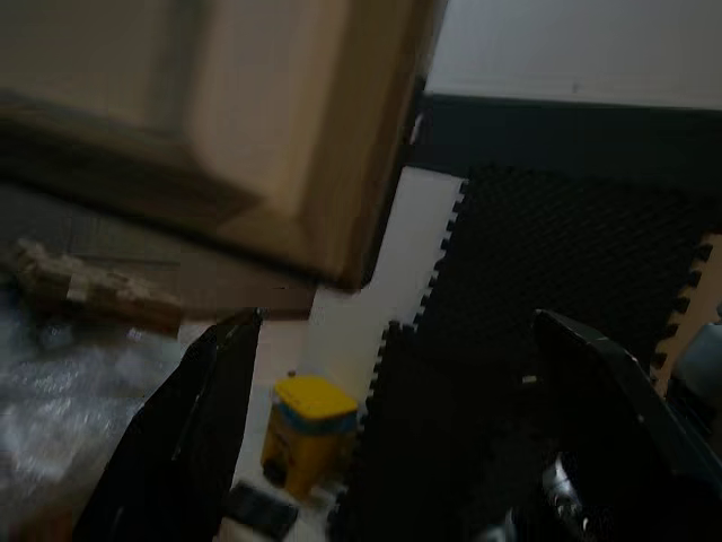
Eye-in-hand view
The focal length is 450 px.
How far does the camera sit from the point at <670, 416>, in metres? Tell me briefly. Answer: Relative to the camera, the point at <670, 416> sits at a depth of 0.070 m.
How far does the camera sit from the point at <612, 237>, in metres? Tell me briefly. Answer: Relative to the camera, the point at <612, 237> sits at a depth of 0.879 m.
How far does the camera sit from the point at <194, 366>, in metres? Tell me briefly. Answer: Relative to the camera, the point at <194, 366> sits at a depth of 0.081 m.
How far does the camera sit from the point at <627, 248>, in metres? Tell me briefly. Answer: Relative to the camera, the point at <627, 248> sits at a depth of 0.860 m.
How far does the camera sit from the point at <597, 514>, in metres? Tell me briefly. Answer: Relative to the camera, the point at <597, 514> sits at a depth of 0.079 m.
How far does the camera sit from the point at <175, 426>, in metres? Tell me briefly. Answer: Relative to the camera, the point at <175, 426> sits at a depth of 0.071 m.
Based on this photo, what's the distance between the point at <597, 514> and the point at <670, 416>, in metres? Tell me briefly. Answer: As the crow flies, the point at <597, 514> to the point at <670, 416> is 0.023 m.
